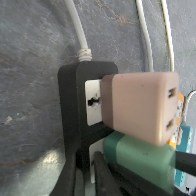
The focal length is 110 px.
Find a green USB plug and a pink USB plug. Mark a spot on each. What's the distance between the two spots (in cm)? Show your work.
Green USB plug: at (140, 158), depth ≈ 7.3 cm
Pink USB plug: at (140, 108), depth ≈ 6.6 cm
Gap in the image plane ≈ 3.2 cm
Depth gap = 7.3 − 6.6 = 0.7 cm
Distance = √(gap in the image plane² + depth gap²) = √(3.2² + 0.7²) = 3.3 cm
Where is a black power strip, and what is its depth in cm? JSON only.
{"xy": [71, 105], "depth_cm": 9.0}
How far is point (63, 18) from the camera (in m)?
0.10
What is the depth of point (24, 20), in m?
0.08
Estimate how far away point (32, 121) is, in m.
0.09
